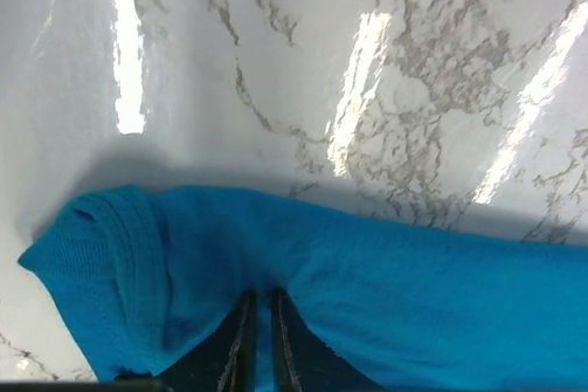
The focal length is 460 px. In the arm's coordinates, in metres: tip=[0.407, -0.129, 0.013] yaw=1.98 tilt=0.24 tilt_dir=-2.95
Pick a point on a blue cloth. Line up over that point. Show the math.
Blue cloth: at (430, 309)
Going straight down, the gripper lands at: (262, 303)
Offset right in the picture ≈ 0.057 m
Offset up in the picture ≈ -0.007 m
Picture right, in the arm's axes = (cos(yaw), sin(yaw)) = (cos(1.98), sin(1.98)) = (-0.398, 0.917)
Picture up, in the arm's axes = (-sin(yaw), cos(yaw)) = (-0.917, -0.398)
Move = offset right · picture right + offset up · picture up = 0.057 · (-0.398, 0.917) + (-0.007) · (-0.917, -0.398) = (-0.016, 0.055) m
Goal = tip + move = (0.407, -0.129) + (-0.016, 0.055) = (0.391, -0.074) m
Distance to move = √((-0.016)² + 0.055²) = 0.057 m
Lined up to begin with (within 0.02 m)? 0.057 ≥ 0.02, so no
